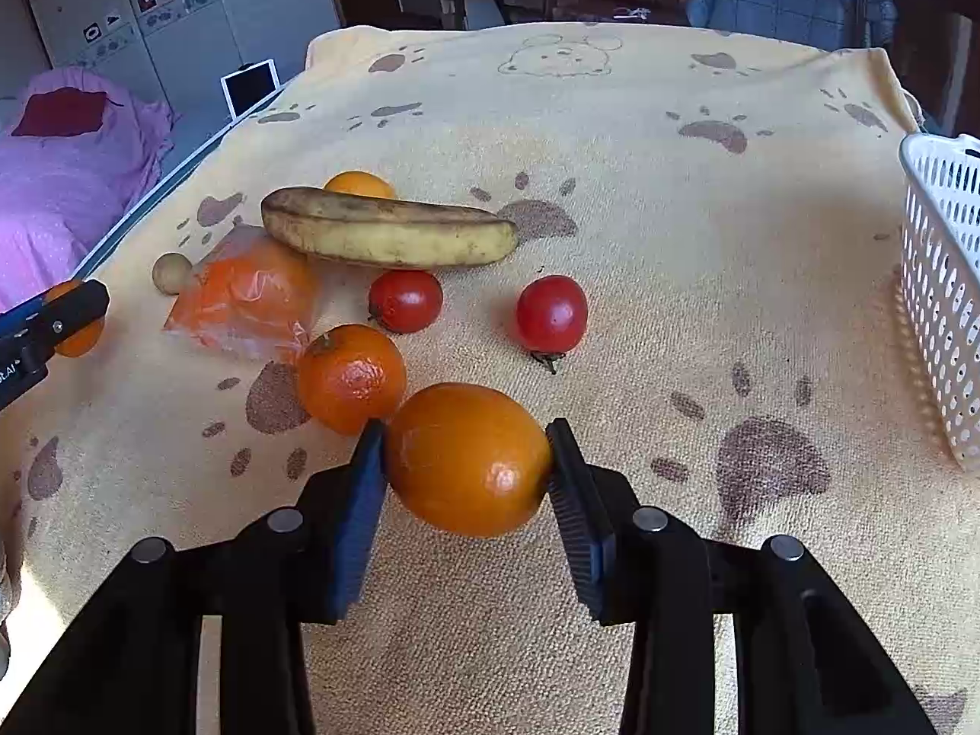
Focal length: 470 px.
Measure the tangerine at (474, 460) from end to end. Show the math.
Actual size ≈ 3.8 cm
Edge pixels: (385, 438), (547, 479)
Apparent size = √((547 − 385)² + (479 − 438)²) = 167 px
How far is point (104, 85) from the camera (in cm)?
152.9
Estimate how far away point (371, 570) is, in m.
0.133
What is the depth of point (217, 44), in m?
2.766
